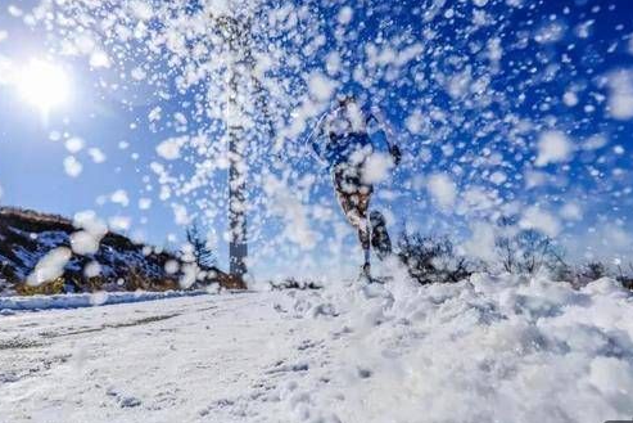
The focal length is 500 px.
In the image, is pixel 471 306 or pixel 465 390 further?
pixel 471 306

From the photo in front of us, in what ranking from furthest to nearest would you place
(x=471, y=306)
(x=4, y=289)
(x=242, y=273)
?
(x=242, y=273), (x=4, y=289), (x=471, y=306)

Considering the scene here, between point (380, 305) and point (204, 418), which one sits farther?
point (380, 305)

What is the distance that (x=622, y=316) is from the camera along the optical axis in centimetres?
164

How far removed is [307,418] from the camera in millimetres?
1350

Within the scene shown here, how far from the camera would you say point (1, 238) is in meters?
20.8

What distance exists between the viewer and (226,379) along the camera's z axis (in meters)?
1.89

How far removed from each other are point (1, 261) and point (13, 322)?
17.1m

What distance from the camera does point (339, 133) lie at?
8.05 meters

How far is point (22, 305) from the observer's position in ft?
21.4

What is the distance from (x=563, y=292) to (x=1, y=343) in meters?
3.24

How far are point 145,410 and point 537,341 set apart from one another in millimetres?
1201

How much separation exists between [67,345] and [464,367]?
2.47 m

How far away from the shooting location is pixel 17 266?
63.6 feet

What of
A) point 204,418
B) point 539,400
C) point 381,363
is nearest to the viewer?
point 539,400

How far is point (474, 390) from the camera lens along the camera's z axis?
1.28 meters

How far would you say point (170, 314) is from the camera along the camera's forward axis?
483 cm

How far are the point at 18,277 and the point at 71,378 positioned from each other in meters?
19.7

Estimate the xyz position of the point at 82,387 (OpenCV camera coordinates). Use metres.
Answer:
(-0.89, 0.67, 1.89)

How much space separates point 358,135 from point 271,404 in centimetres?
680

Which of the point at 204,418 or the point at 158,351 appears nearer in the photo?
the point at 204,418

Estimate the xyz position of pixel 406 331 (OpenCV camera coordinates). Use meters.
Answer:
(0.38, 0.51, 2.21)

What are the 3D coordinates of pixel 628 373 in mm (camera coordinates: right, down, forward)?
(693, 359, 1177)
